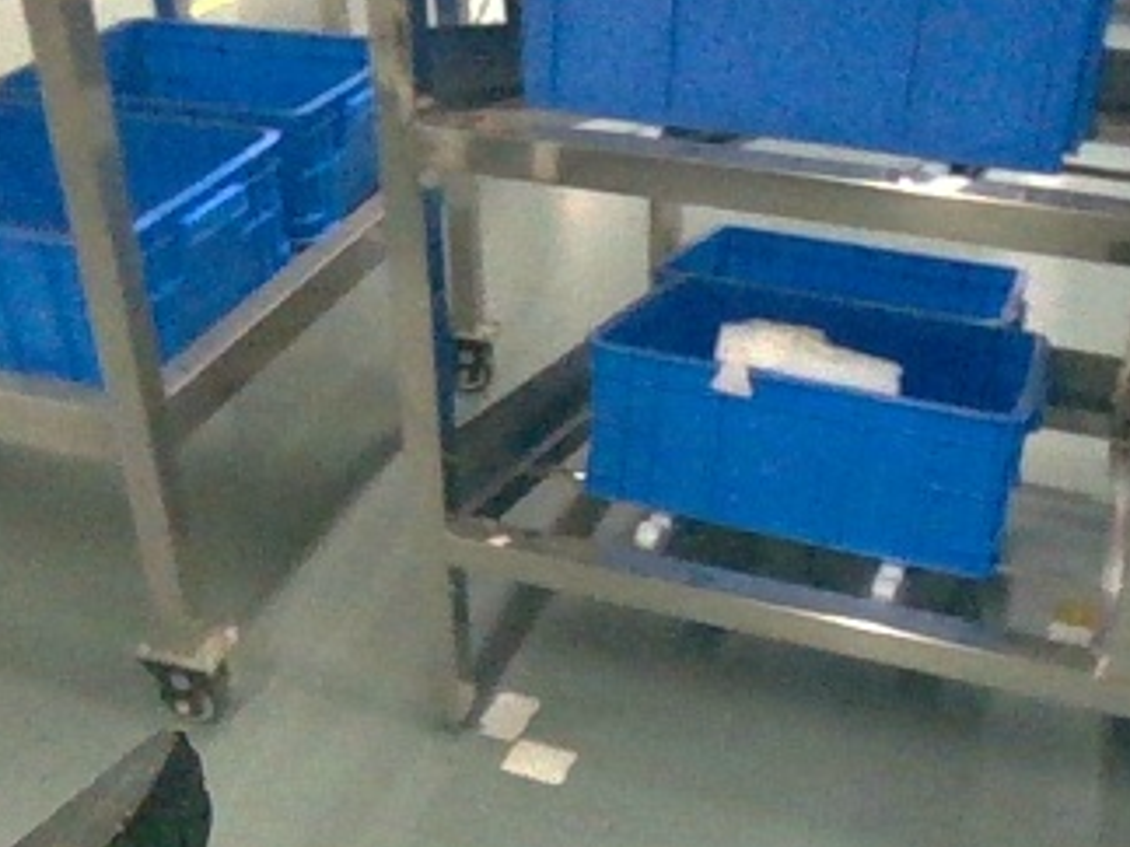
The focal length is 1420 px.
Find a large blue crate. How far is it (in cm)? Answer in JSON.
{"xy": [900, 481], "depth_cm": 131.0}
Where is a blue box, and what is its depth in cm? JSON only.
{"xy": [823, 29], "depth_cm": 108.3}
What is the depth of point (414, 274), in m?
1.229
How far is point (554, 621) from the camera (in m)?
1.683
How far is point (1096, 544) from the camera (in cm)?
172.0
